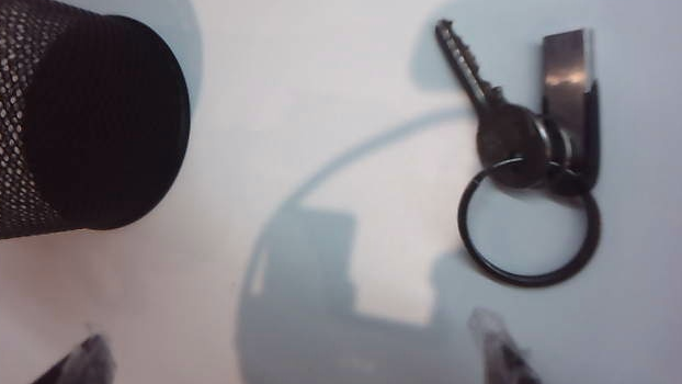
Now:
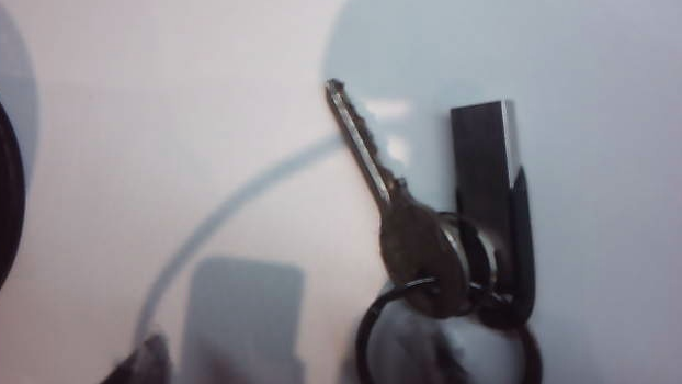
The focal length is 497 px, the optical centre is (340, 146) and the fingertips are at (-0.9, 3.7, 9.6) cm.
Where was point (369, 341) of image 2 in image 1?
[469, 205]
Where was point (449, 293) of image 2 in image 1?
[533, 167]
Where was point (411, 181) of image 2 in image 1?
[506, 90]
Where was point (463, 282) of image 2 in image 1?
[545, 159]
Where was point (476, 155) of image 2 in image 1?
[561, 71]
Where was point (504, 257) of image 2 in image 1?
[578, 145]
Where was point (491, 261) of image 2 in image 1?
[567, 147]
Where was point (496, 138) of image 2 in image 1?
[578, 57]
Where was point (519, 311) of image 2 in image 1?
[585, 182]
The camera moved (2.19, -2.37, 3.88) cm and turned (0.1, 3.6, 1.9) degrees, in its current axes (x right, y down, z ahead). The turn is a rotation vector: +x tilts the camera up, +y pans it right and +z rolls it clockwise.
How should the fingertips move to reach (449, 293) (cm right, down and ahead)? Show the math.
Same point in image 1: (533, 167)
Lens distortion: small
Without the rotation = (533, 167) rotated by (-0.1, -3.6, -1.9) degrees = (498, 162)
Disparity in y = 162 - 293 = -131 px
Pixels from centre = 162 - 146 = 16 px
Depth = (focal length * move down - pixels from centre * move ahead) / disparity = (497 * (-2.37) - 16 * 3.88) / (-131) = (-1177.89 - 62.08) / (-131) = -1239.97 / (-131) = 9.5 cm
Right of the camera = (x - centre x) * depth / focal length = (449 - 340) * 9.5 / 497 = 2.1 cm
Down from the camera = (y - centre y) * depth / focal length = (293 - 146) * 9.5 / 497 = 2.8 cm
Offset = (right, down, depth) - fingertips = (2.1, 2.8, 9.5) - (-0.9, 3.7, 9.6) = (3.0, -0.9, -0.1) cm
Between the fingers? maybe
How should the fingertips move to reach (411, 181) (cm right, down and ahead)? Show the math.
Same point in image 1: (506, 90)
Lens distortion: small
Without the rotation = (506, 90) rotated by (-0.1, -3.6, -1.9) degrees = (470, 87)
Disparity in y = 87 - 181 = -94 px
Pixels from centre = 87 - 146 = -59 px
Depth = (focal length * move down - pixels from centre * move ahead) / disparity = (497 * (-2.37) - (-59) * 3.88) / (-94) = (-1177.89 - (-228.92)) / (-94) = -948.97 / (-94) = 10.1 cm
Right of the camera = (x - centre x) * depth / focal length = (411 - 340) * 10.1 / 497 = 1.4 cm
Down from the camera = (y - centre y) * depth / focal length = (181 - 146) * 10.1 / 497 = 0.7 cm
Offset = (right, down, depth) - fingertips = (1.4, 0.7, 10.1) - (-0.9, 3.7, 9.6) = (2.3, -3.0, 0.5) cm
Between the fingers? no
